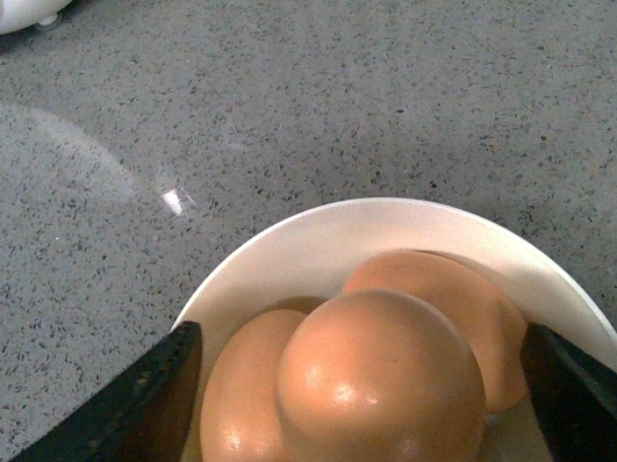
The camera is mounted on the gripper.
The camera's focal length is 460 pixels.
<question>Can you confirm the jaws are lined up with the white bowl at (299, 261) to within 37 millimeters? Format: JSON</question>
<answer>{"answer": true}</answer>
